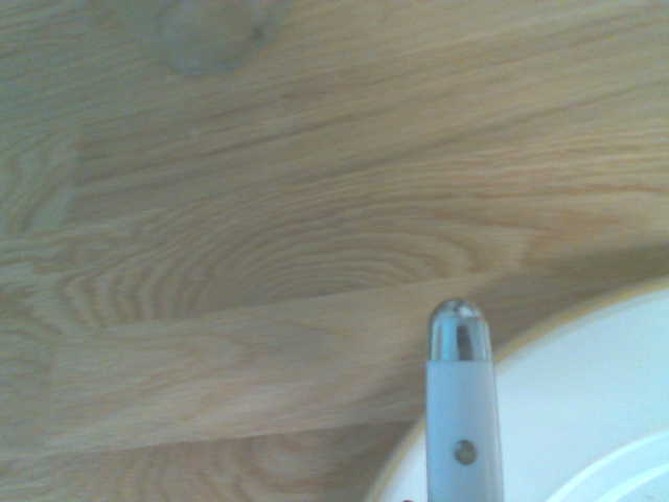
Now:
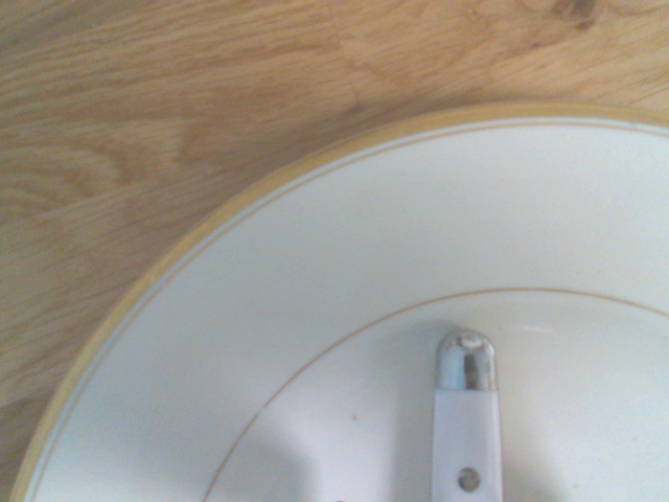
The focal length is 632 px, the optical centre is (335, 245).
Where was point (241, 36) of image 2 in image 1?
[592, 173]
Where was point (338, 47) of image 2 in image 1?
out of view
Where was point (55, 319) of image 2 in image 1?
[403, 367]
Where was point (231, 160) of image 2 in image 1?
[569, 269]
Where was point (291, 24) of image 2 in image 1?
[637, 170]
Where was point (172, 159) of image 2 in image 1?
[518, 260]
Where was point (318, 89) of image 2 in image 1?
[655, 225]
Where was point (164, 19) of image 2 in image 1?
[527, 152]
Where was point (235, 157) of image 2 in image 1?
[573, 268]
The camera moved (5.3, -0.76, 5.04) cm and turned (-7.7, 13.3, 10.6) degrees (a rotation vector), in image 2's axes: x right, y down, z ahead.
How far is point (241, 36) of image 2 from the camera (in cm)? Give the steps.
Same point in image 1: (592, 173)
Lens distortion: small
With the camera's turn undone = (592, 173) rotated by (7.7, -13.3, -10.6) degrees = (414, 61)
Parallax in x = 414 - 241 = 173 px
Pixels from centre = 414 - 335 = 79 px
Depth = (focal length * move right - pixels from centre * move ahead) / parallax = (632 * 5.3 - 79 * 5.04) / 173 = (3349.6 - 398.16) / 173 = 2951.44 / 173 = 17.1 cm
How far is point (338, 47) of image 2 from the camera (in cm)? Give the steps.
Same point in image 1: out of view, so can't triangulate
Depth ~ 17.1 cm
